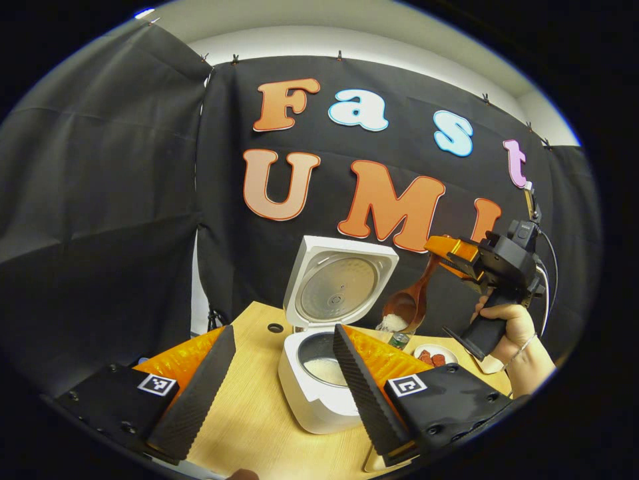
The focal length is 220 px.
The camera sees the wooden spoon located at (411,300) at a depth of 31.4 cm.
The camera is separated from the white plate located at (435,355) by 56.9 cm.
The white rice cooker located at (314,394) is at a depth of 26.7 cm.
The real-world distance between the white plate located at (435,355) and the wooden spoon located at (411,300) is approximately 50.9 cm.
